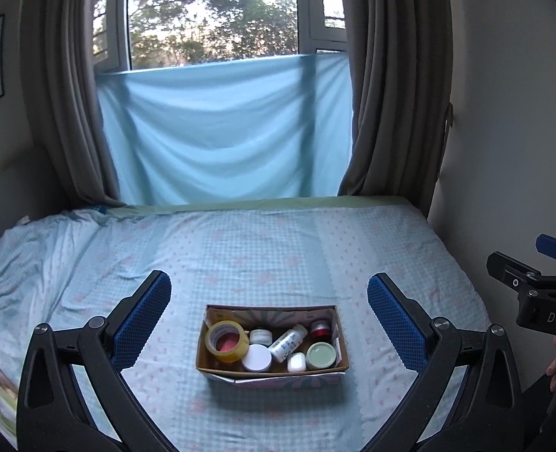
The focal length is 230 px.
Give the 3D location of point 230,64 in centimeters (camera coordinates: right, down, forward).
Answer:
(-20.1, -68.7, 81.7)

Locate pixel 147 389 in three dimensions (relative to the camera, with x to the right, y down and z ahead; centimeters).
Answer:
(-30.8, 40.6, 39.9)

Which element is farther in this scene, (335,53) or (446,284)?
(335,53)

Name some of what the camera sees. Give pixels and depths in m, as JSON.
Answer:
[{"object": "small white case", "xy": [296, 363], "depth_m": 0.465}, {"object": "yellow tape roll", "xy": [227, 341], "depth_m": 0.495}, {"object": "bed", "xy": [270, 248], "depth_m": 0.785}, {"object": "white bottle", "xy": [288, 342], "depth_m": 0.492}, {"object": "white-lidded jar", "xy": [257, 357], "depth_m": 0.456}, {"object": "red-capped jar", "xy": [320, 329], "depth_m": 0.515}]

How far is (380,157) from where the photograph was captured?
886 millimetres

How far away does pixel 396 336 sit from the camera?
0.083 meters

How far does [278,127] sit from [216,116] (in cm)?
29.2

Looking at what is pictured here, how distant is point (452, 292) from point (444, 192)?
538 millimetres

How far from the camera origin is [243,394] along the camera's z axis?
42.4 cm

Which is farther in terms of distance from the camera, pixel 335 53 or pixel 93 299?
pixel 335 53

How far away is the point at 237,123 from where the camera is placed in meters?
0.984

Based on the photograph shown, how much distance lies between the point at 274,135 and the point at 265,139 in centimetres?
4.5

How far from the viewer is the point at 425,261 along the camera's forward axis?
69.4 centimetres

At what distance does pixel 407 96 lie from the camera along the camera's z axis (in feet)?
2.399

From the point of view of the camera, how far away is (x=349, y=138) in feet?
3.463

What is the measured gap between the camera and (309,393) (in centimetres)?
42.6

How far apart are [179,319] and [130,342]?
1.907ft

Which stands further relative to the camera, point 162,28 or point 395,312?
point 162,28
